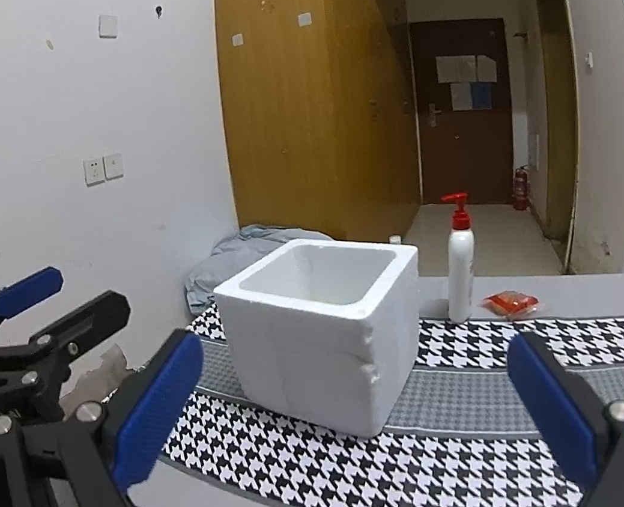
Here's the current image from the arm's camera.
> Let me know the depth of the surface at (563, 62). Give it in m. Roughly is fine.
2.0
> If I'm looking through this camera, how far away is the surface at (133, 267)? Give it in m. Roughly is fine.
1.3
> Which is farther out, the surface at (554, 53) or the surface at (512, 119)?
surface at (512, 119)
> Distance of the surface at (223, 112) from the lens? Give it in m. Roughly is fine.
1.7
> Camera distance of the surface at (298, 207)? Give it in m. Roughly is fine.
1.8
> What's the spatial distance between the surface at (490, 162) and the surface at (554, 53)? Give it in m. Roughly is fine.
1.6
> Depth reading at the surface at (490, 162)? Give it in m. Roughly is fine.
3.5
